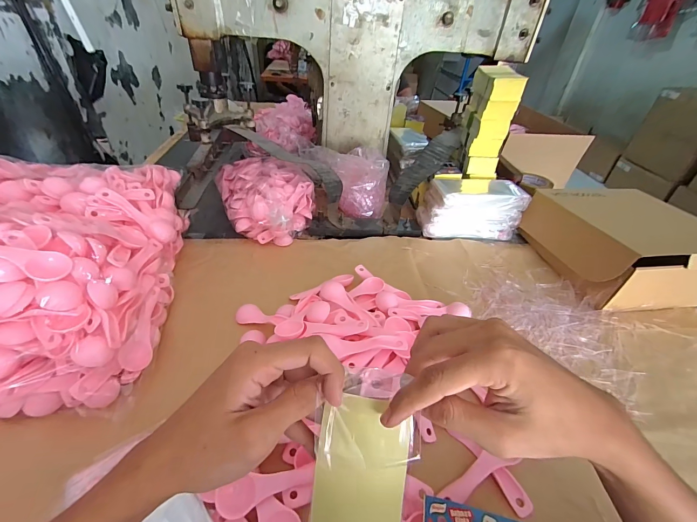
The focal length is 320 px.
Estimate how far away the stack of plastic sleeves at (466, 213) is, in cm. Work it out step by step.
Edges: (418, 205), (526, 209)
Real size ≈ 23.3 cm
Size in pixels = √((526 - 418)² + (209 - 205)²) = 108 px
Distance from the camera = focal length · real size / size in pixels = 320 · 23.3 / 108 = 69.0 cm
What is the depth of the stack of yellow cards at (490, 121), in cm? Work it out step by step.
Edges: (505, 64), (467, 178)
Real size ≈ 25.1 cm
Size in pixels = √((505 - 467)² + (178 - 64)²) = 120 px
Distance from the camera = focal length · real size / size in pixels = 320 · 25.1 / 120 = 66.9 cm
